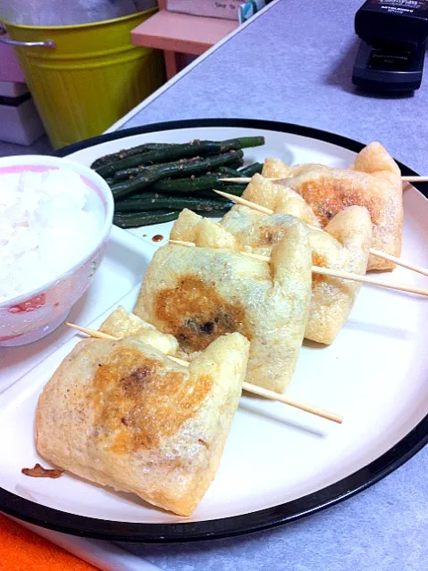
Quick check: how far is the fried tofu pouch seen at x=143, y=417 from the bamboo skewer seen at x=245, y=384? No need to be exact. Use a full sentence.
Taking depth into account, the fried tofu pouch seen at x=143, y=417 and the bamboo skewer seen at x=245, y=384 are 0.05 m apart.

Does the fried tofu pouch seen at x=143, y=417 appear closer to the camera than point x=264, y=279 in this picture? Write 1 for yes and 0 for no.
1

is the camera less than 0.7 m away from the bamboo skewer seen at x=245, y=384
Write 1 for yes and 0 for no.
1

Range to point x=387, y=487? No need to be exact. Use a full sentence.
Point x=387, y=487 is at a depth of 0.30 m.

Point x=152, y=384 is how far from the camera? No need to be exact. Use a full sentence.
The estimated depth of point x=152, y=384 from the camera is 0.29 m.

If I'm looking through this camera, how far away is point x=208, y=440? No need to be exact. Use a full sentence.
The distance from the camera to point x=208, y=440 comes out to 0.28 m.

